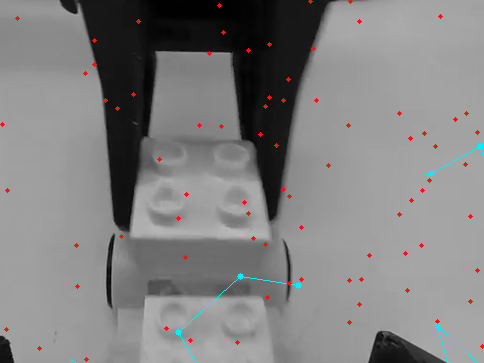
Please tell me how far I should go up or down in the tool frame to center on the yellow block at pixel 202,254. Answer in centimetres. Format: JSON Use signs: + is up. {"up_cm": 2.8}
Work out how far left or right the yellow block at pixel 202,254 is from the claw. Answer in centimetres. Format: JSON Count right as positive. {"right_cm": 0.3}
